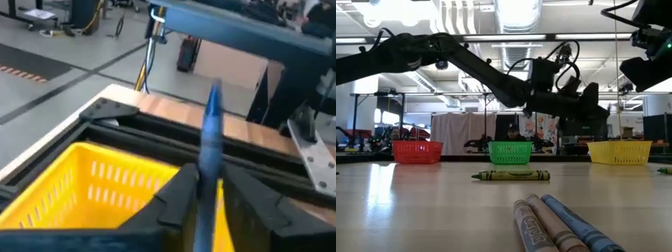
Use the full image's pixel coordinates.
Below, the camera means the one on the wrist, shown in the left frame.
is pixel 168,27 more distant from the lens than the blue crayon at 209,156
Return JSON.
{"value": true}
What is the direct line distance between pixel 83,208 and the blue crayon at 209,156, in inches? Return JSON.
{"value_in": 6.6}
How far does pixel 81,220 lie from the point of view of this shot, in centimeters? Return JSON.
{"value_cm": 22.2}
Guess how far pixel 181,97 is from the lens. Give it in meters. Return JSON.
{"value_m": 2.609}
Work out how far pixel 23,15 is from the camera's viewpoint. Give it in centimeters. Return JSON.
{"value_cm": 340.6}
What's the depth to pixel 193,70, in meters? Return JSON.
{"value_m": 3.300}
